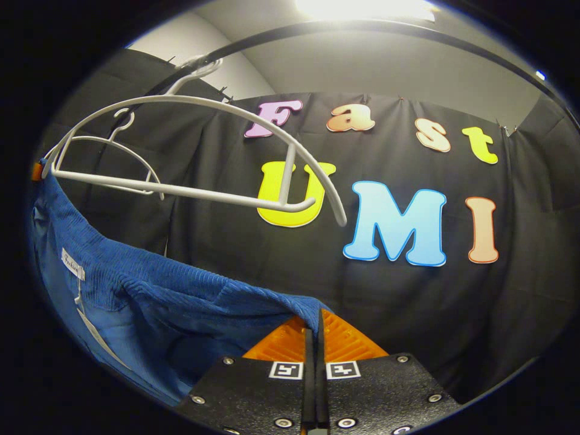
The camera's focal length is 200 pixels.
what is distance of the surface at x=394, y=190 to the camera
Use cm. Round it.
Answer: 62 cm
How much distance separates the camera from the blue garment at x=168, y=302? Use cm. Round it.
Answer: 16 cm
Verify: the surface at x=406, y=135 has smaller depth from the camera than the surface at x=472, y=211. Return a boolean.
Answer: false
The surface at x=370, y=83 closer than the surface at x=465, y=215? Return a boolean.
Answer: false
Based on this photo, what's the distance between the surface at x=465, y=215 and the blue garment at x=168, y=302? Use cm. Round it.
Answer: 84 cm
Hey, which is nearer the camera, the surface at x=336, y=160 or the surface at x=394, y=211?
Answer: the surface at x=394, y=211
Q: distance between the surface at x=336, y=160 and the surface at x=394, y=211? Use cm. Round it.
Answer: 32 cm
